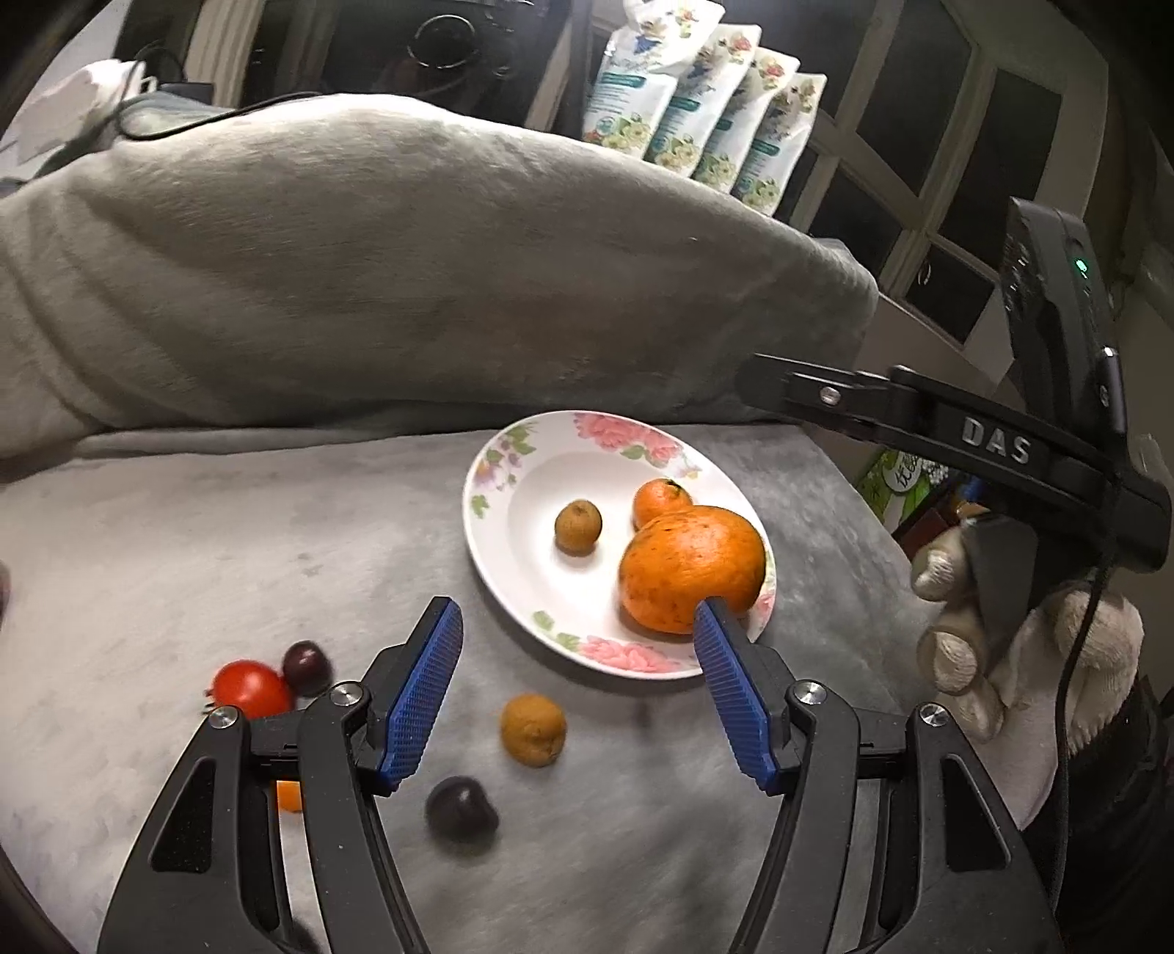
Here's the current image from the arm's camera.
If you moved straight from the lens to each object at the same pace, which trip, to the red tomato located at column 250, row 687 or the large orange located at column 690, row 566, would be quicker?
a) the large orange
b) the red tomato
b) the red tomato
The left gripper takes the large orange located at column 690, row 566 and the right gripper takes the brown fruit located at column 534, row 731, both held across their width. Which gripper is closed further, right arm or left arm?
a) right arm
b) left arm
a) right arm
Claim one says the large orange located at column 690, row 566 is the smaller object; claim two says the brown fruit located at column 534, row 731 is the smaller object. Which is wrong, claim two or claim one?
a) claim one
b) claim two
a) claim one
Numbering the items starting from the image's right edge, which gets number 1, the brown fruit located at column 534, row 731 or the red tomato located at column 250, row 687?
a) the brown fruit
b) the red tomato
a) the brown fruit
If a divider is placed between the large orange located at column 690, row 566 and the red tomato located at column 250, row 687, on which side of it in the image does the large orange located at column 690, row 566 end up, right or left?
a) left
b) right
b) right
